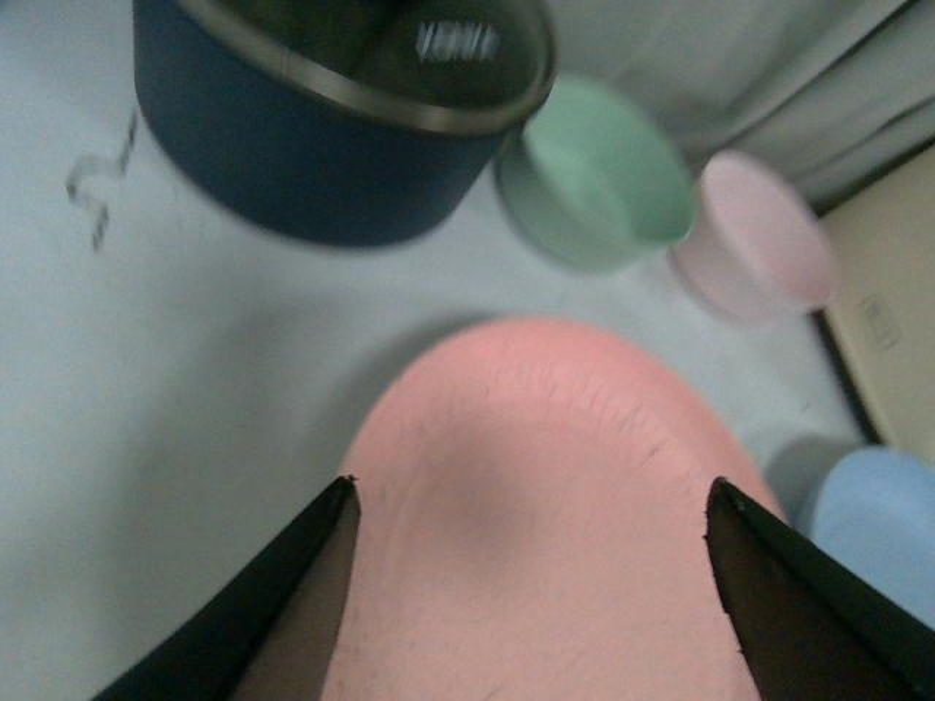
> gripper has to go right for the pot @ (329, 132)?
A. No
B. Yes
A
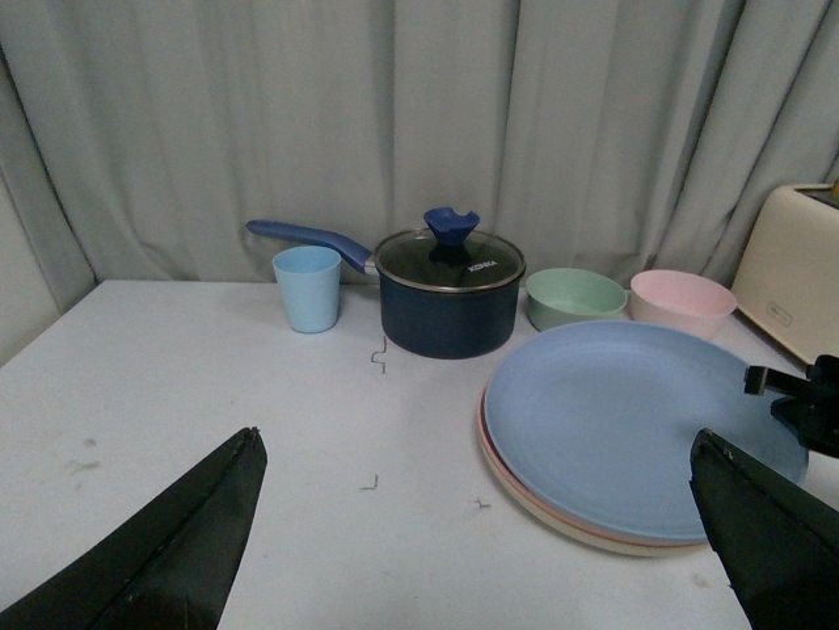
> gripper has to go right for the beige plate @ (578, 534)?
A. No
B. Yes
B
